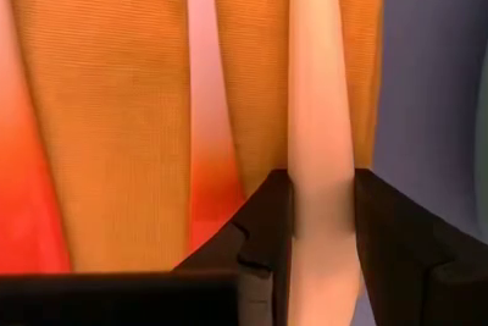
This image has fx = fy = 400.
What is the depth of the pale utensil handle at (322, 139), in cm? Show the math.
True span ≈ 1.6 cm
Opposite edges: (288, 139), (351, 139)
Span in the image = 351 - 288 = 63 px
Depth = focal length × true span / span in the image = 400 × 1.6 / 63 = 10.2 cm
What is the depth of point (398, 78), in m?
0.12
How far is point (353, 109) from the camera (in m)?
0.10
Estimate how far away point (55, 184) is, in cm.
10.1
